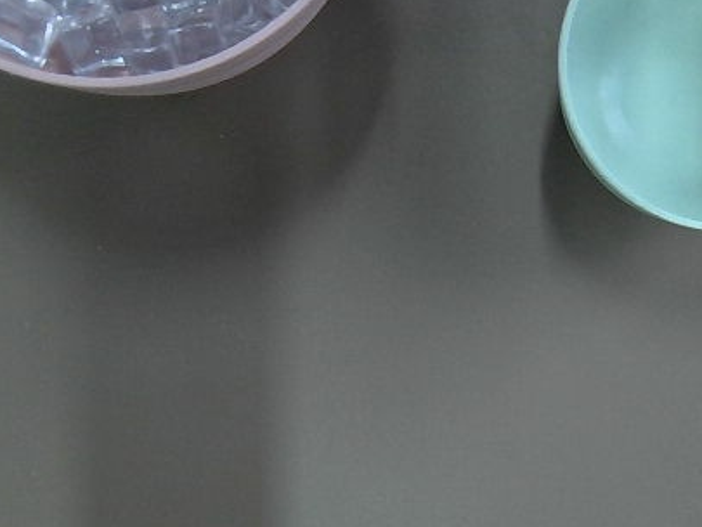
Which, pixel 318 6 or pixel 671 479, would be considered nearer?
pixel 318 6

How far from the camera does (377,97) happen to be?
1.256 ft

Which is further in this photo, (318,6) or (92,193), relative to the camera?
(92,193)

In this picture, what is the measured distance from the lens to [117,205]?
15.16 inches

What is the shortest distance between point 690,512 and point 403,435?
0.462 ft

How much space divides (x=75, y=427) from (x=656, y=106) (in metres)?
0.309

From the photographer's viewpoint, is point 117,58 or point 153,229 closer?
point 117,58

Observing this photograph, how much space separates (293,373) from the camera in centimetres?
37.6

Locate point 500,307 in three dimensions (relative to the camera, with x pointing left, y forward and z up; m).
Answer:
(-0.070, 0.373, -0.021)

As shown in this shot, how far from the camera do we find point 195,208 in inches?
15.09

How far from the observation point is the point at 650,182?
361 mm

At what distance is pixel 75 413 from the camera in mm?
379

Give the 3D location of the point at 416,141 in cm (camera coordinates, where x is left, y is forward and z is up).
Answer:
(-3.1, 38.1, 5.7)

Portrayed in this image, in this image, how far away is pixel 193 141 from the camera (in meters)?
0.386

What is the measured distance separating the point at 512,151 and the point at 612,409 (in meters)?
0.131

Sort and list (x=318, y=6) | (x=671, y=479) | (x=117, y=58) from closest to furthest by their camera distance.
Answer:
(x=318, y=6), (x=117, y=58), (x=671, y=479)

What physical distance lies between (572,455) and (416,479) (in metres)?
0.074

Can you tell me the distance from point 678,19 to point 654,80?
0.098 ft

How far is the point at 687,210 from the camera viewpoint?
13.25 inches

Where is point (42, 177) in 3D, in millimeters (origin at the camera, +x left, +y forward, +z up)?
(143, 388, 39)

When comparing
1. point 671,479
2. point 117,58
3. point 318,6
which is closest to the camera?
point 318,6

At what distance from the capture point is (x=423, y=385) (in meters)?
0.372

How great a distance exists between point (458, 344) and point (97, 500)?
18.4 centimetres
